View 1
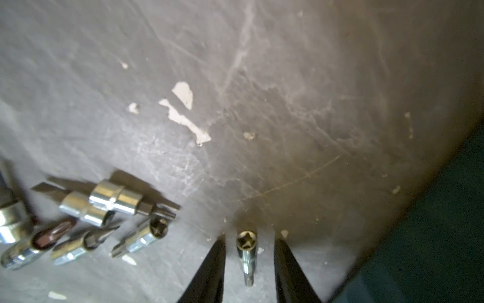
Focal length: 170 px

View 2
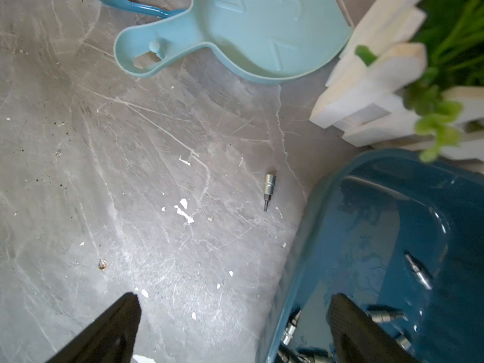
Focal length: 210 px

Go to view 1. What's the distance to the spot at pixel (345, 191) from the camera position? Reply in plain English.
Depth: 8.5cm.
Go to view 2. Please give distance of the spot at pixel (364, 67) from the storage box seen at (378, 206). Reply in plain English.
~13.8cm
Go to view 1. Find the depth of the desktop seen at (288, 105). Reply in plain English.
I'd say 7.0cm.
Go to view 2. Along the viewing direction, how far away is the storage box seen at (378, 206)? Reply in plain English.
The storage box seen at (378, 206) sits about 21.5cm away.
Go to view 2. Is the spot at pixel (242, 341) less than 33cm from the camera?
Yes.
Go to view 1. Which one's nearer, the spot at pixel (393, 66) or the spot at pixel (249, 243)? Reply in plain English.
The closer one is the spot at pixel (393, 66).
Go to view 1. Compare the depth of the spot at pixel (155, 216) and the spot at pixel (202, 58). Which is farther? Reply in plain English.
The spot at pixel (155, 216) is further away.
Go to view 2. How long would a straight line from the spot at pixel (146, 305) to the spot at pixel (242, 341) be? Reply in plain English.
Best guess: 10.5cm.
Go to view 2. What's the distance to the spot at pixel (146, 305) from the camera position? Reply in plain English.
The spot at pixel (146, 305) sits about 21.0cm away.
